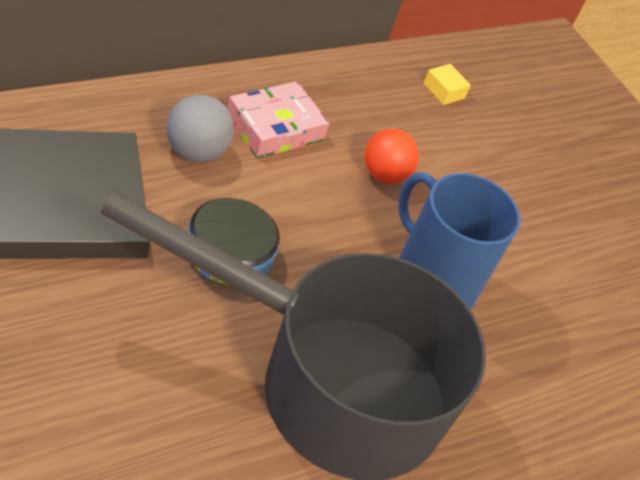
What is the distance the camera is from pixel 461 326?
2.962ft

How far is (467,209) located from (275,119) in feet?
0.737

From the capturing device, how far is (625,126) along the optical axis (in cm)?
127.8

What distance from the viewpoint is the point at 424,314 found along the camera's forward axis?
0.937 m

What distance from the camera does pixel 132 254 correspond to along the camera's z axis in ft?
3.133

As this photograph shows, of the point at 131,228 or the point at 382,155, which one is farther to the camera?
the point at 382,155

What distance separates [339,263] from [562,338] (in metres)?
0.266

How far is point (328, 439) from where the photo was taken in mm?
833

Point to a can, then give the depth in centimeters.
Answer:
(237, 232), 96.5 centimeters

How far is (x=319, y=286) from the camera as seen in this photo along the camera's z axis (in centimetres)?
90.9

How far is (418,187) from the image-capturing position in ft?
3.662

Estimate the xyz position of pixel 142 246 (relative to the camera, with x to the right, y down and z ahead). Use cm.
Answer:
(-16.1, 0.6, 94.9)

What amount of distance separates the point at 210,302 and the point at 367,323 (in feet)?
0.482

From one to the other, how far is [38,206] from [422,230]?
34.8 cm

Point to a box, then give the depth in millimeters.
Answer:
(277, 119), 1090 millimeters

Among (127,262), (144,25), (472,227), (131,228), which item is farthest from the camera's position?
(144,25)

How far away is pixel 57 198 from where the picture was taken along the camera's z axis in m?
0.952

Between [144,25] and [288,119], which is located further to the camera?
[144,25]

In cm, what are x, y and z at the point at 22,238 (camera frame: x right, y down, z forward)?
(-25.9, -0.1, 91.3)
